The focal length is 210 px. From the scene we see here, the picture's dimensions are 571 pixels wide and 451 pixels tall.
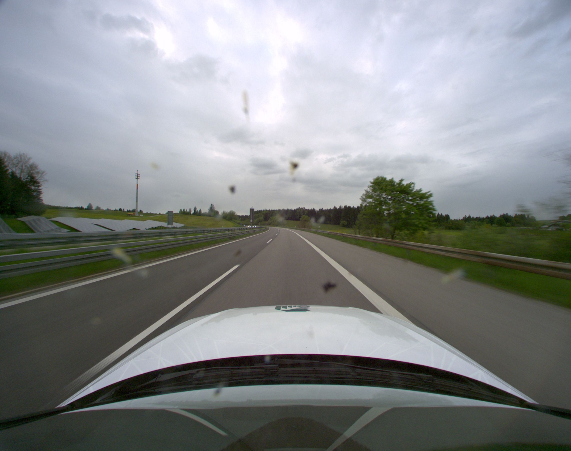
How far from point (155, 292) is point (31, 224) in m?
91.1

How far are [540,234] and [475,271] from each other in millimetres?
6757

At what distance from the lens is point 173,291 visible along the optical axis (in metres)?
5.11

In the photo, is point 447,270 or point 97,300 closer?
point 97,300

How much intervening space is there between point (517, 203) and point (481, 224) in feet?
17.1

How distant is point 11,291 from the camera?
4985 millimetres

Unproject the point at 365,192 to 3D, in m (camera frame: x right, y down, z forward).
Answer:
(9.94, -4.07, 27.92)

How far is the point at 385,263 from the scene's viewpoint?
27.1ft

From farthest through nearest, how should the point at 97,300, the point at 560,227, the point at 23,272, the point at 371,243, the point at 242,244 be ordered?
the point at 242,244
the point at 371,243
the point at 560,227
the point at 23,272
the point at 97,300

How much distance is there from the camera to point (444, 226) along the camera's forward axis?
52.9ft

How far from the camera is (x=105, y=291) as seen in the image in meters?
5.31

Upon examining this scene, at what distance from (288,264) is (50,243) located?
31.8 feet

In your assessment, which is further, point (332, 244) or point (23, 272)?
point (332, 244)

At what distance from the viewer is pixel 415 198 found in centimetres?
2243

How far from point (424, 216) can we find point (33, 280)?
93.5 feet

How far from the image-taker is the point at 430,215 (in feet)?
75.1

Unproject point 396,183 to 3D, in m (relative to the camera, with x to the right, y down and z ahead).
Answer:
(11.94, -4.45, 23.82)

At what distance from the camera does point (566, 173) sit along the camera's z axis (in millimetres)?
9225

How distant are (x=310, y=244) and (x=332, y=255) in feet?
21.4

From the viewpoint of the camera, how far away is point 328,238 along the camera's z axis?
967 inches

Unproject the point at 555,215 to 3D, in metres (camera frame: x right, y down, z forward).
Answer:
(10.87, -0.34, 8.72)

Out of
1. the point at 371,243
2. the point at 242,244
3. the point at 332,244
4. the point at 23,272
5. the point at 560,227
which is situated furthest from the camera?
the point at 242,244

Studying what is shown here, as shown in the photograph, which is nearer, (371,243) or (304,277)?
(304,277)
